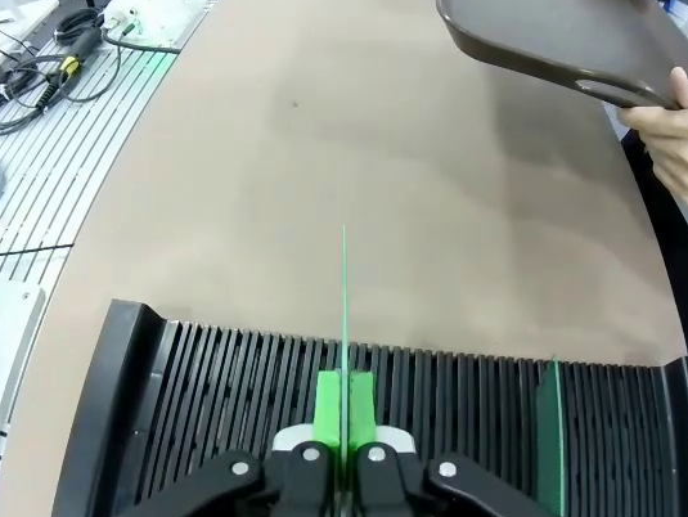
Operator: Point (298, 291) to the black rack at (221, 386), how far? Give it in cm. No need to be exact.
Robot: 11 cm.
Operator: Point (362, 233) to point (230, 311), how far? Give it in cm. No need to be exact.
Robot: 13 cm.
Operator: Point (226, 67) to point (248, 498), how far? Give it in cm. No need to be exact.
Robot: 57 cm.
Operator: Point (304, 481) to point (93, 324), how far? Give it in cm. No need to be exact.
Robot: 33 cm.
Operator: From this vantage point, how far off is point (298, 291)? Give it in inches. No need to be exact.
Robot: 15 in.
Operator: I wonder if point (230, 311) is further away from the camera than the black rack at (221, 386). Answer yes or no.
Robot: Yes.
